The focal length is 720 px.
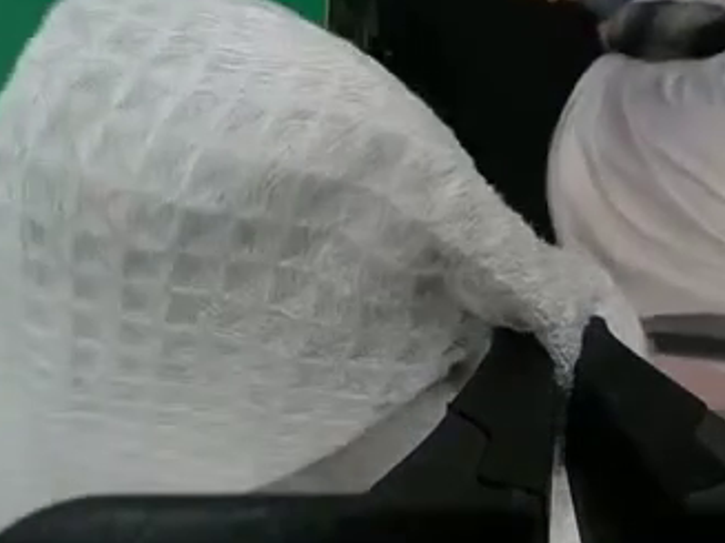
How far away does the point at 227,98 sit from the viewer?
0.365ft

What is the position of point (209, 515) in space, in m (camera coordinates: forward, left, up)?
(0.038, 0.007, -0.012)

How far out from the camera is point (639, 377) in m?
0.079

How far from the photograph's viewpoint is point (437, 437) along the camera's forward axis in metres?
0.069

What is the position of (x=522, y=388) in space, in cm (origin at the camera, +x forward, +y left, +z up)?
(7.9, -1.8, -1.3)

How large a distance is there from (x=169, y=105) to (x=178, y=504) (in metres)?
0.087

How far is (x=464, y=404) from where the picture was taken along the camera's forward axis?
0.249 ft

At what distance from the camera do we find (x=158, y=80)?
115 mm

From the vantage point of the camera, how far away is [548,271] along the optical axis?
9.5cm

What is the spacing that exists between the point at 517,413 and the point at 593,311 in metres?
0.028

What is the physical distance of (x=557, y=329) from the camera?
92 millimetres

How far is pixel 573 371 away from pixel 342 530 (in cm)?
5.6

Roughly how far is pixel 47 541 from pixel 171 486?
124 millimetres

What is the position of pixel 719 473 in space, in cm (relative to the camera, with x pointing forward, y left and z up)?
(5.8, -3.0, -1.7)

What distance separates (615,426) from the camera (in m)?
0.070

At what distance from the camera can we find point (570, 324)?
92 millimetres

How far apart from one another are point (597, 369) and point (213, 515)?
5.8 centimetres
